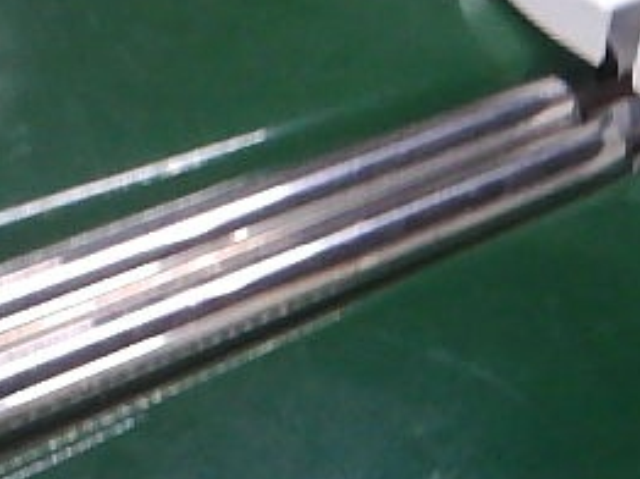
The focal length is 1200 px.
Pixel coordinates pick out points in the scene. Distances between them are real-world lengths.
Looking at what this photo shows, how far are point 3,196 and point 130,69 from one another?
9.9 cm

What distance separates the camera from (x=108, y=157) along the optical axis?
53.8cm

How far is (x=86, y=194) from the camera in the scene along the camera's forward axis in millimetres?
521

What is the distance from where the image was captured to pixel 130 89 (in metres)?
0.574

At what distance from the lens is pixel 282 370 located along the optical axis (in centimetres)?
43.8

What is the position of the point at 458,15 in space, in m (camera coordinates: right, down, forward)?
(0.070, -0.113, 0.615)

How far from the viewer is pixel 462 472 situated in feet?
1.311

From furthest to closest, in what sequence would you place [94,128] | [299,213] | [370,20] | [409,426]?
[370,20]
[94,128]
[299,213]
[409,426]

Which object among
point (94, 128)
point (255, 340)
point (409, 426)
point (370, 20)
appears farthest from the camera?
point (370, 20)

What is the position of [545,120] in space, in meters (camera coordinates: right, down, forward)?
(0.104, -0.055, 0.552)

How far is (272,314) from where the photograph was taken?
465 mm

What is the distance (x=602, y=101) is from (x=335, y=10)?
0.481ft

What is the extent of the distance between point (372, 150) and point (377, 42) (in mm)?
86

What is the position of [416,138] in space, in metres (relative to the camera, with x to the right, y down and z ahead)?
(0.043, -0.045, 0.539)

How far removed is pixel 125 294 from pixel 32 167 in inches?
3.56

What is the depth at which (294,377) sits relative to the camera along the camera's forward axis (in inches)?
17.10

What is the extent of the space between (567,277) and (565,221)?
0.036 metres

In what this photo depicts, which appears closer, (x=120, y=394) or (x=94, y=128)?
(x=120, y=394)

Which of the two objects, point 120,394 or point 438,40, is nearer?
point 120,394

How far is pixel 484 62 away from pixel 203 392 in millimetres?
240

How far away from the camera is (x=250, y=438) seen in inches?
16.32

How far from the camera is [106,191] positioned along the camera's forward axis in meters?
0.522

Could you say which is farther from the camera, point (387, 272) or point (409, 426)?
point (387, 272)
